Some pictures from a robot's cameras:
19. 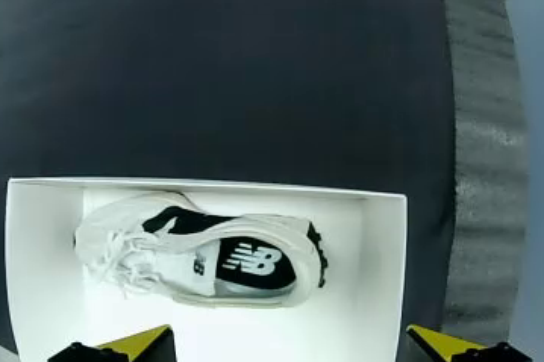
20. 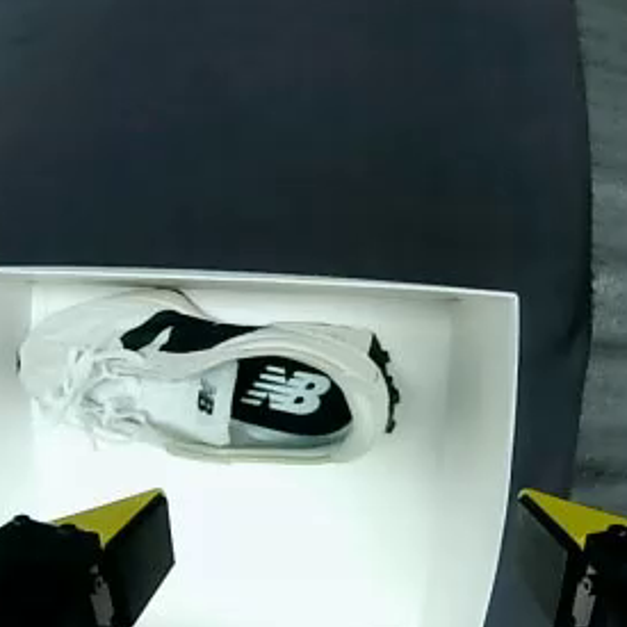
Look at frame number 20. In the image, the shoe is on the left.
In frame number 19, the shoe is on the left.
